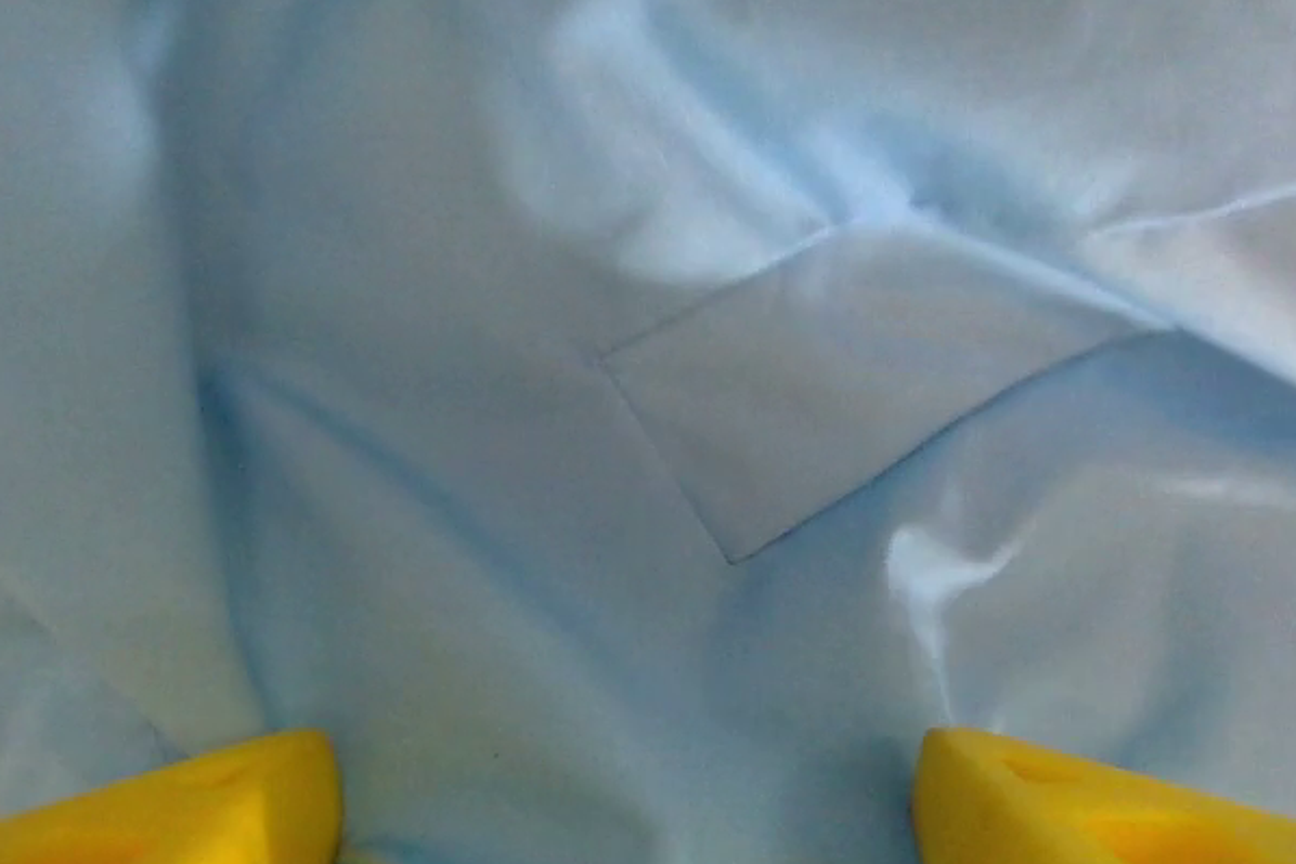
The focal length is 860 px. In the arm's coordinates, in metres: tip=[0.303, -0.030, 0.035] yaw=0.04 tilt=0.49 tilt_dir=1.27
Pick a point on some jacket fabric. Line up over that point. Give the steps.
Jacket fabric: pixel (633, 655)
Going straight down, the gripper lands at: (621, 763)
Gap right in the picture ≈ 0.002 m
Gap up in the picture ≈ 0.011 m
Picture right, in the arm's axes = (cos(yaw), sin(yaw)) = (cos(0.04), sin(0.04)) = (0.999, 0.040)
Picture up, in the arm's axes = (-sin(yaw), cos(yaw)) = (-0.040, 0.999)
Move = gap right × picture right + gap up × picture up = 0.002 × (0.999, 0.040) + 0.011 × (-0.040, 0.999) = (0.002, 0.011) m
Target = tip + move = (0.303, -0.030) + (0.002, 0.011) = (0.305, -0.019) m
Length of the move = √(0.002² + 0.011²) = 0.011 m
Lined up before moving (within 0.02 m)? 0.011 < 0.02, so yes
